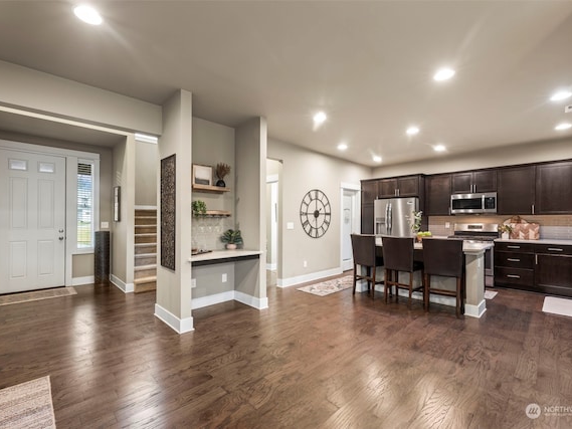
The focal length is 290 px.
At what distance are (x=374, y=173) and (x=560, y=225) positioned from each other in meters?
3.82

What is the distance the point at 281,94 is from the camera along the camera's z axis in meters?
3.34

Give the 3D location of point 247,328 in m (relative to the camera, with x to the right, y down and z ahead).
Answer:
(-0.45, 1.32, 3.31)

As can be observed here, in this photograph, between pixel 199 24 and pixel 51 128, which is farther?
pixel 51 128

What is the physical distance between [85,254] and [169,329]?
318cm

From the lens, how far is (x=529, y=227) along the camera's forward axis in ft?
18.1

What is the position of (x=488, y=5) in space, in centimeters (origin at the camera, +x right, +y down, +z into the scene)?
(134, -139, 194)

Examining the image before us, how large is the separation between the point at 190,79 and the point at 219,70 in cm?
38

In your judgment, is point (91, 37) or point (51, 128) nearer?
point (91, 37)

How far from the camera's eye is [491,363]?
8.41ft

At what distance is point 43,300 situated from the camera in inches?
165

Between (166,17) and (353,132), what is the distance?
338 cm

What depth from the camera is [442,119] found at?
13.7ft

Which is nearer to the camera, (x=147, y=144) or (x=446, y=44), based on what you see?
(x=446, y=44)

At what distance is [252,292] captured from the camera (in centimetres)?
411

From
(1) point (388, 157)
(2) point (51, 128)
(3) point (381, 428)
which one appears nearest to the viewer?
(3) point (381, 428)

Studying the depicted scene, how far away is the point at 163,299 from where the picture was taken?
353 cm

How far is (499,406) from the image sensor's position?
198 centimetres

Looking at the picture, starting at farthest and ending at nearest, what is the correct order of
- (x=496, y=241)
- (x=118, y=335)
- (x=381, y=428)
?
(x=496, y=241) → (x=118, y=335) → (x=381, y=428)

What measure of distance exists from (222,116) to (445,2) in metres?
2.84

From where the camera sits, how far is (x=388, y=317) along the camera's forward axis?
369 cm

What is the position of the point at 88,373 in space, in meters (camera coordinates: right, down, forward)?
(-1.62, 1.31, 2.31)

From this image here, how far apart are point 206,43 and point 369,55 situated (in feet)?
4.63
